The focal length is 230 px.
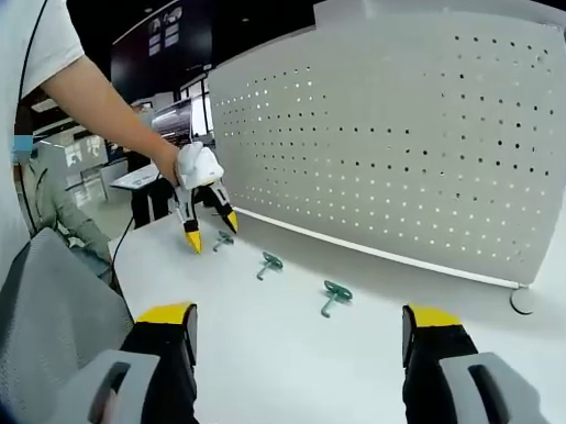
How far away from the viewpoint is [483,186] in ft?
0.699

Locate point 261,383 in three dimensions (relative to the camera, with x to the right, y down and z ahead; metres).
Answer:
(-0.025, 0.176, 0.190)

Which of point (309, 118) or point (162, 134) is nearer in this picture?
point (309, 118)

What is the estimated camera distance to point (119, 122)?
0.294 metres

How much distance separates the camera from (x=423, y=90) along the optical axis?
0.732 feet

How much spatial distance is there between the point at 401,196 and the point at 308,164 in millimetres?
170

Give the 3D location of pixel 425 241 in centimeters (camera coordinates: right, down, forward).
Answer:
(21.1, 4.6, 29.8)

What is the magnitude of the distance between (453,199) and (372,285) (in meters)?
0.166

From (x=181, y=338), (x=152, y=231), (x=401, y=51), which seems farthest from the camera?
(x=152, y=231)

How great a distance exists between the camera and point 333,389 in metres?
0.174

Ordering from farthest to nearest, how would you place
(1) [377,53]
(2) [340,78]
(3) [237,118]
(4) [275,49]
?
(3) [237,118], (4) [275,49], (2) [340,78], (1) [377,53]

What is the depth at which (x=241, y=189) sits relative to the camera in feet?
1.871

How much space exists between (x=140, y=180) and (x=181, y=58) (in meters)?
0.442

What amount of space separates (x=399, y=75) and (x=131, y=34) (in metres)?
1.059

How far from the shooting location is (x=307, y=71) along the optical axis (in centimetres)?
32.5

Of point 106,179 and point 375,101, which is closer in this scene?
point 375,101

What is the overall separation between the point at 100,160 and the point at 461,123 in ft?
18.124

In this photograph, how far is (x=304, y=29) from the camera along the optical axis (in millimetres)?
2854

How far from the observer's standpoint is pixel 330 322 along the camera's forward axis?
258 mm

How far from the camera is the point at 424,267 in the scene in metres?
0.310

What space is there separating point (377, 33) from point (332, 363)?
406mm

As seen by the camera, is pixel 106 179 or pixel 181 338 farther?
pixel 106 179

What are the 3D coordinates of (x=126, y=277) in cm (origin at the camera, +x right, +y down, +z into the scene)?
(-30.6, 13.2, 36.9)
